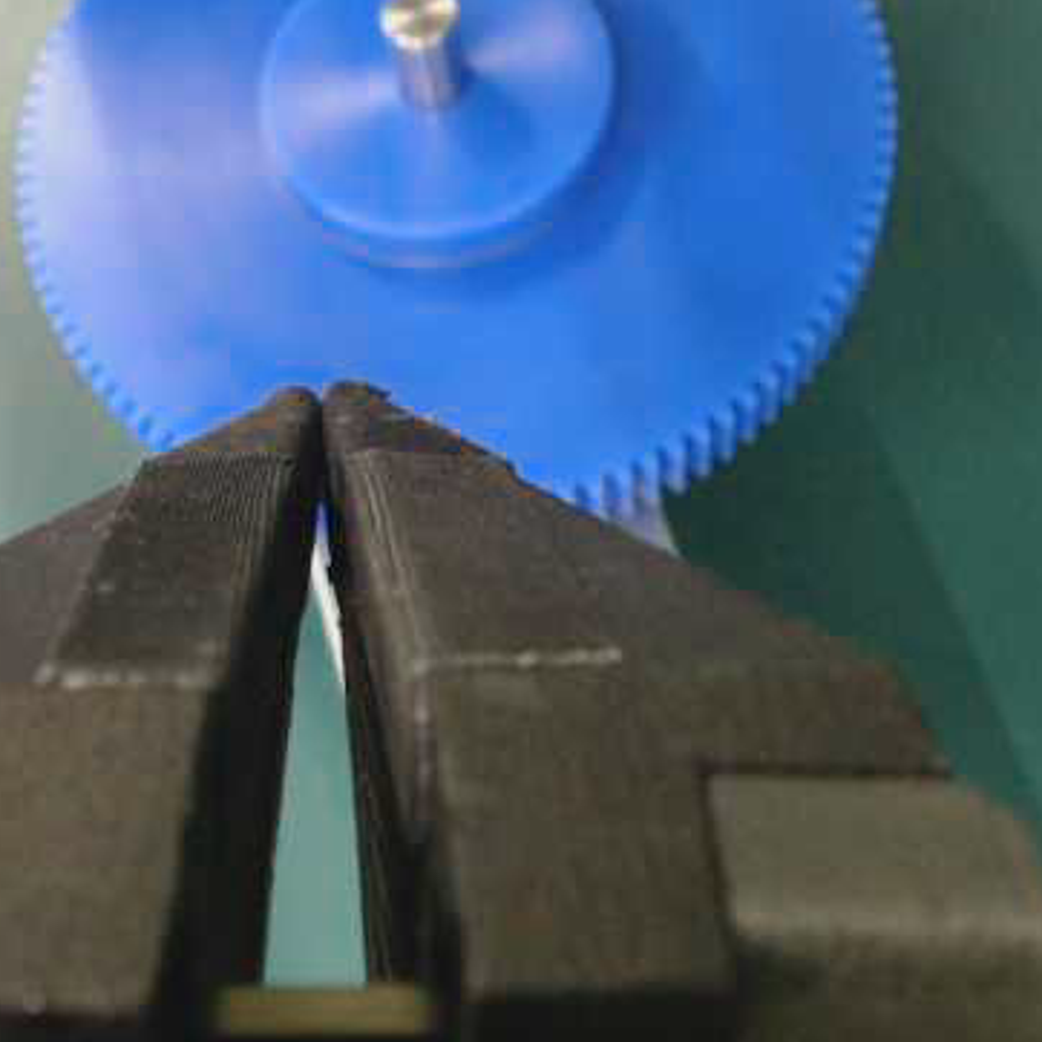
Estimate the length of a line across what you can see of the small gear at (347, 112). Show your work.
Real size ≈ 14.6 cm
Opposite edges: (37, 65), (888, 194)
Size in pixels = √((888 - 37)² + (194 - 65)²) = 861 px
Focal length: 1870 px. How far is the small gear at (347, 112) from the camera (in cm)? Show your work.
Depth = focal length · real size / size in pixels = 1870 · 14.6 / 861 = 31.7 cm
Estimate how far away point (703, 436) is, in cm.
28.4
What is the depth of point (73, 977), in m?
0.063
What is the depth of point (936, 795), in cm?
7.1
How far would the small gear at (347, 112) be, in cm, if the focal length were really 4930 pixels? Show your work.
Depth = focal length · real size / size in pixels = 4930 · 14.6 / 861 = 83.6 cm
